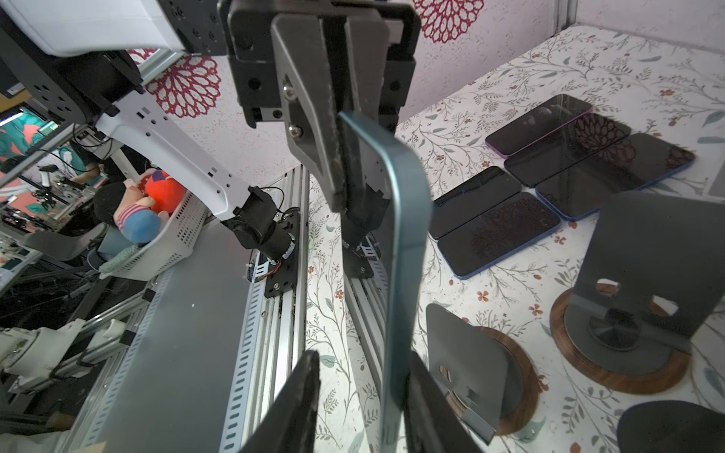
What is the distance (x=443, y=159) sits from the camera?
1.626 feet

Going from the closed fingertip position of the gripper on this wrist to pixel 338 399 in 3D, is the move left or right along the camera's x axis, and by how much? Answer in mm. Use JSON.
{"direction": "left", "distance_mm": 27}

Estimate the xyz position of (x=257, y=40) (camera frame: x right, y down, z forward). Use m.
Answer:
(-0.049, -0.079, 0.120)

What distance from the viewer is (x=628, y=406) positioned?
21.3 cm

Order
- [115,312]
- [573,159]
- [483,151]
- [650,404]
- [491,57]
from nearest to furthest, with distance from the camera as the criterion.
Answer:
[650,404]
[573,159]
[483,151]
[491,57]
[115,312]

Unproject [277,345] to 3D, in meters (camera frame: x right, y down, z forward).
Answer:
(-0.136, 0.195, 0.417)

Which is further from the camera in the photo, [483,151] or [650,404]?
[483,151]

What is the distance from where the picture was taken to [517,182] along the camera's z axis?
1.244ft

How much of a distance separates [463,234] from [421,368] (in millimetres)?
319

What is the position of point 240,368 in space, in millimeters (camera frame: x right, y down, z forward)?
(-199, 232, 422)

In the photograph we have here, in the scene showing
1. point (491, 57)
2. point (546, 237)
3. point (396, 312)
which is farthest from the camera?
point (491, 57)

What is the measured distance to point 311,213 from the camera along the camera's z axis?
59.6 centimetres

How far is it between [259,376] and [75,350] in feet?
2.386

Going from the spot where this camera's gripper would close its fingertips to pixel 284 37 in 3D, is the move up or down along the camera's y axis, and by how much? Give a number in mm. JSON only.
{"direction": "up", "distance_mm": 120}

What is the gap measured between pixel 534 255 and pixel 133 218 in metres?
0.849

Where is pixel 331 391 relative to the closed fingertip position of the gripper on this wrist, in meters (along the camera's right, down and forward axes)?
(-0.036, 0.161, 0.238)

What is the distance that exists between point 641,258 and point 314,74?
0.806 ft

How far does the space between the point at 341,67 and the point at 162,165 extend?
0.392 metres

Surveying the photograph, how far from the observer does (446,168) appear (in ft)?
1.571

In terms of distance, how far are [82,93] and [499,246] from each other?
1.767 feet

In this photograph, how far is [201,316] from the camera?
1.823 feet

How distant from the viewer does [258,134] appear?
0.701 m

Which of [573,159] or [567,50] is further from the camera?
[567,50]

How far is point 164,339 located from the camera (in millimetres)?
571

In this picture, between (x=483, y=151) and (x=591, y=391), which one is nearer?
(x=591, y=391)

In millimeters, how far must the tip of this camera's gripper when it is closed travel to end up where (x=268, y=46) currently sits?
139

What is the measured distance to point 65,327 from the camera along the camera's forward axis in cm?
74.8
